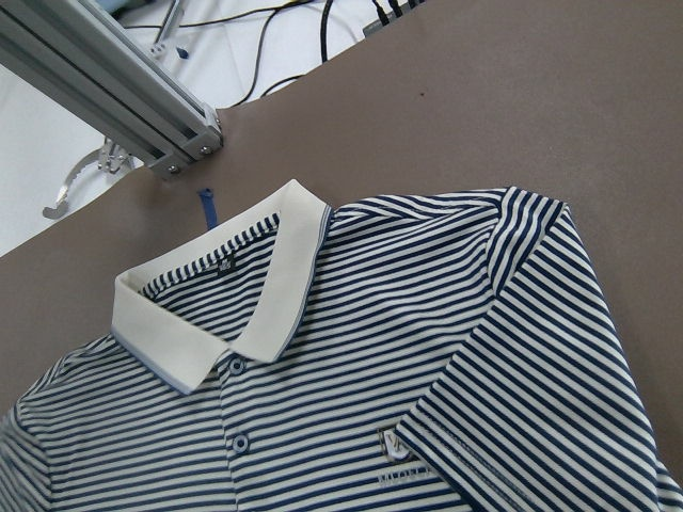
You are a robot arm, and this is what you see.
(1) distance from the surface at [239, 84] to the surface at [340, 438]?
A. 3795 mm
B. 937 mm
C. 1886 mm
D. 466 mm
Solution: D
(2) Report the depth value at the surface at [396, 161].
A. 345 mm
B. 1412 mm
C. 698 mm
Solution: A
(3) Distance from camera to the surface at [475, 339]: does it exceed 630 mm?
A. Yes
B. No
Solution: B
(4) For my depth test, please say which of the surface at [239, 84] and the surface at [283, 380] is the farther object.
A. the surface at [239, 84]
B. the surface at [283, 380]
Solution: A
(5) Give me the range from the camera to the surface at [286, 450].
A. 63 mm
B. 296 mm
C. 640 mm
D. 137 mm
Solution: B
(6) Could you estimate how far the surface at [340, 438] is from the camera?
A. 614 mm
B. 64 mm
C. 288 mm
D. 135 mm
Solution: C
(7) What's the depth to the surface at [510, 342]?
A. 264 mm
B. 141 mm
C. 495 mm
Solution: A
